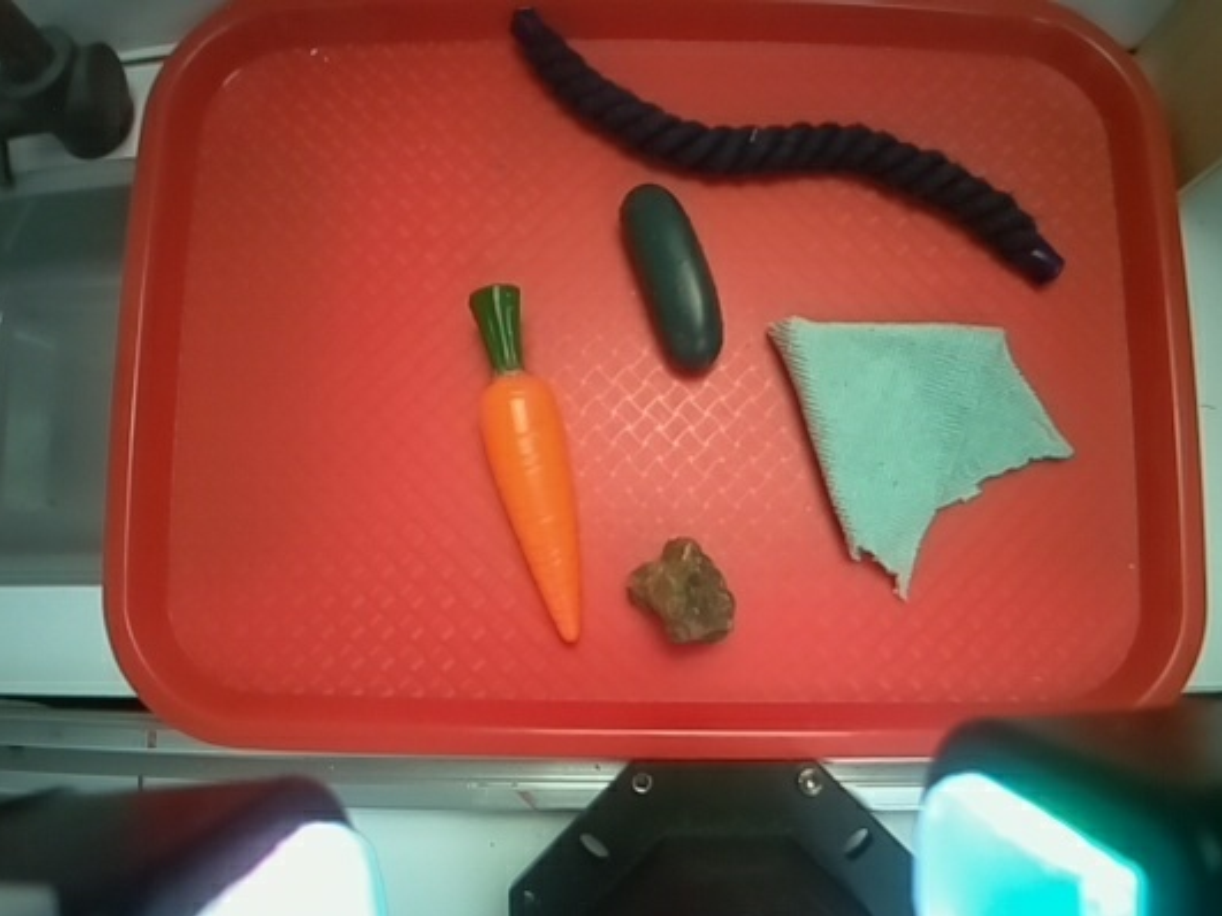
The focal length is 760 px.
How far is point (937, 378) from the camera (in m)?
0.274
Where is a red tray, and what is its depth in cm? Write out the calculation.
Pixel: (302, 647)
Edges: (118, 378), (1190, 378)
Span in the image = 1190 - 118 = 1072 px
Real span ~ 40.2 cm
Depth = focal length * real span / span in the image = 760 * 40.2 / 1072 = 28.5 cm
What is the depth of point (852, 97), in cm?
29.1
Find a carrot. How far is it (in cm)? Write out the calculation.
Pixel: (532, 472)
Edges: (494, 287), (565, 641)
Span in the image = sqrt((565 - 494)**2 + (641 - 287)**2) = 361 px
Real span ~ 12.6 cm
Depth = focal length * real span / span in the image = 760 * 12.6 / 361 = 26.5 cm
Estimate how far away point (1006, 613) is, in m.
0.281
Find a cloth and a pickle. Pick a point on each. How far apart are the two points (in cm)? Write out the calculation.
Cloth: at (919, 436), depth ~ 27.5 cm
Pickle: at (673, 277), depth ~ 27.0 cm
Difference in the image plane ~ 10.6 cm
Depth difference = 27.5 - 27.0 = 0.5 cm
Total distance = sqrt(difference in the image plane**2 + depth difference**2) = sqrt(10.6**2 + 0.5**2) = 10.6 cm
